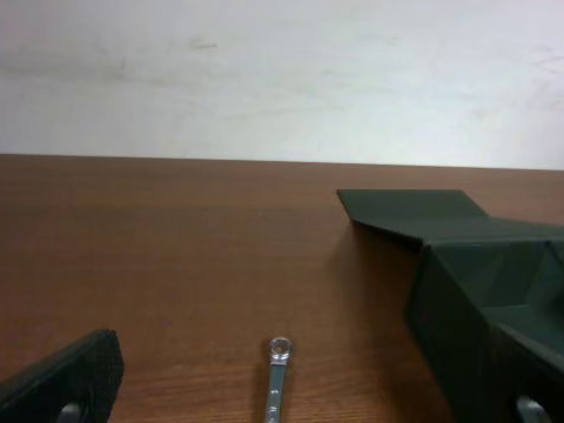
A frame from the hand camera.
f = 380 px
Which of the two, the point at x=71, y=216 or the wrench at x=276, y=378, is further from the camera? The point at x=71, y=216.
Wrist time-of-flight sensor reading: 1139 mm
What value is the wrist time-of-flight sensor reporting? The wrist time-of-flight sensor reads 1139 mm.
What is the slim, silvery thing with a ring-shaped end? A wrench
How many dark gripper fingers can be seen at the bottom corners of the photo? Two
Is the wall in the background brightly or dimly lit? Brightly lit
